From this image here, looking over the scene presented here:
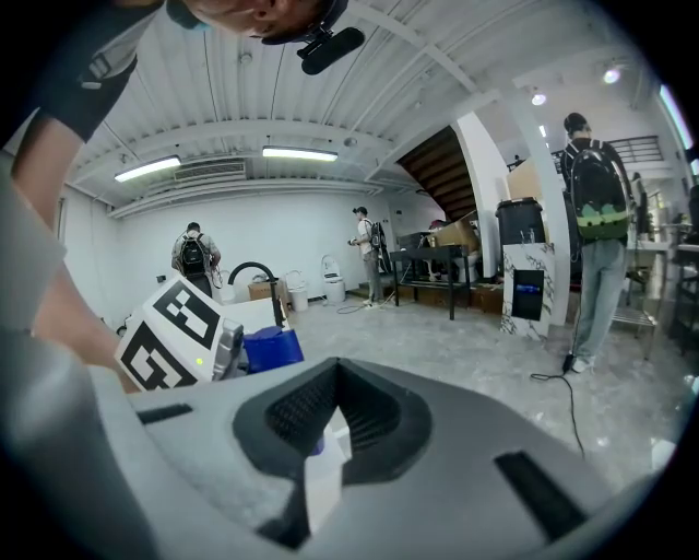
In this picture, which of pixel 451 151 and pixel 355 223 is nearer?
pixel 451 151

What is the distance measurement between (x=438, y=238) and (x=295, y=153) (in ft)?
7.849

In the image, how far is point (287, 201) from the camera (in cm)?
317.7

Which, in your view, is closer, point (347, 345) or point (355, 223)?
point (347, 345)

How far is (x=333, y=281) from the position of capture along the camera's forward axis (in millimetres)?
3314

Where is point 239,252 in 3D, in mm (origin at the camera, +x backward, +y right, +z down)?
(-2847, -1947, -485)

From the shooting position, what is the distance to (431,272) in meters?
2.189

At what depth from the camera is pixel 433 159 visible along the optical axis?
2375 mm

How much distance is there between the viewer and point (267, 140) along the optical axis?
1.946 m

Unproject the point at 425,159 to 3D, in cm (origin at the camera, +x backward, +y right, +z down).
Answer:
(-249.6, 155.5, -220.4)

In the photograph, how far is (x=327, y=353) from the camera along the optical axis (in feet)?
4.791

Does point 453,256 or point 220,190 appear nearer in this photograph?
point 453,256

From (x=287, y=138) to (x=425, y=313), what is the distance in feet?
10.626

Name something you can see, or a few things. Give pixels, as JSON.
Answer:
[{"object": "bottle", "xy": [274, 348]}]

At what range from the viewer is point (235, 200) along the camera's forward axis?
274.0cm

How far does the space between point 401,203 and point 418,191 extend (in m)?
0.620

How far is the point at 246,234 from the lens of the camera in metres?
2.878

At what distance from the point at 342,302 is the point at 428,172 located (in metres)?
3.122
